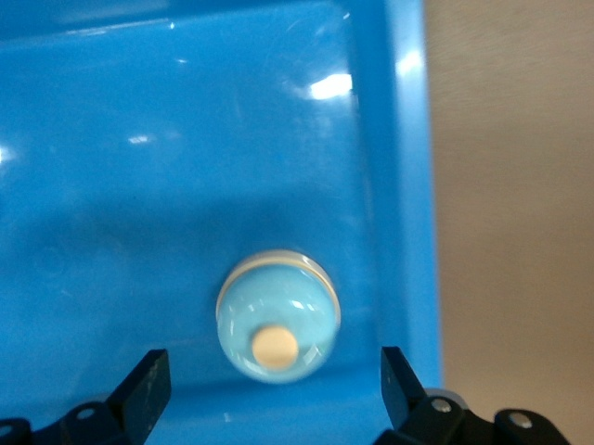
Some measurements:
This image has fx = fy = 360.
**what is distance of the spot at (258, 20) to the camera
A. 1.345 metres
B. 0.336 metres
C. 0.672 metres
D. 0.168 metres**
D

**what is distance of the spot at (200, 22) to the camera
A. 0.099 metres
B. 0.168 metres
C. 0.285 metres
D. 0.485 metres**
B

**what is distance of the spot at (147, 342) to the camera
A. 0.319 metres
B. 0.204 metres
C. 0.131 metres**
B

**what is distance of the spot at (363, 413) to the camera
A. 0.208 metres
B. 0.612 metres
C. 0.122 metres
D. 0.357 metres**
A

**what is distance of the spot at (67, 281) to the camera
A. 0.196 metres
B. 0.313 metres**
A

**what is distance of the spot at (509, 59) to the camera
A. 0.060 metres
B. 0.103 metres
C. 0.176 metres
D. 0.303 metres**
C

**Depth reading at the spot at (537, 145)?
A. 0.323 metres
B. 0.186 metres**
B

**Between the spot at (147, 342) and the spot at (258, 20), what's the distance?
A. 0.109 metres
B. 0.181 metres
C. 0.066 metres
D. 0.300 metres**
B

